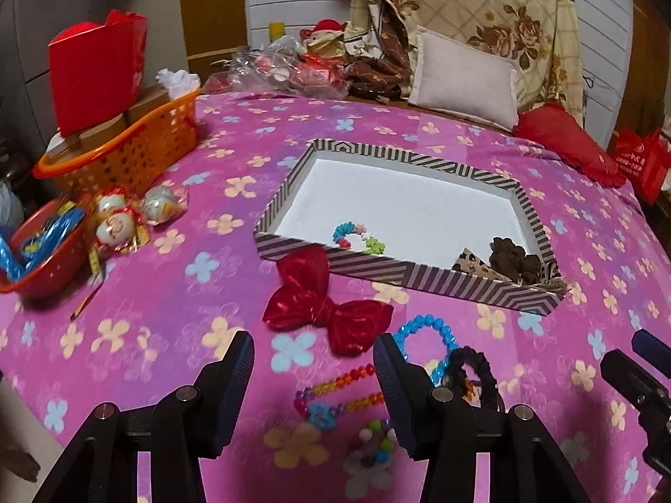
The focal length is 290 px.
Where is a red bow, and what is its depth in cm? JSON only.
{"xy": [301, 301], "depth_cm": 23.7}
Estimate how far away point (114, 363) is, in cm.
21.4
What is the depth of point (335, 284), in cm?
27.4
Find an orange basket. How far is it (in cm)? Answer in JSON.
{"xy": [153, 143], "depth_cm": 38.9}
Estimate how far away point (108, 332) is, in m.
0.235
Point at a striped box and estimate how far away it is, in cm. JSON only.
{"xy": [408, 274], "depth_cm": 25.1}
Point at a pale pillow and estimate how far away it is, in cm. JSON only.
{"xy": [465, 82], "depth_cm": 72.0}
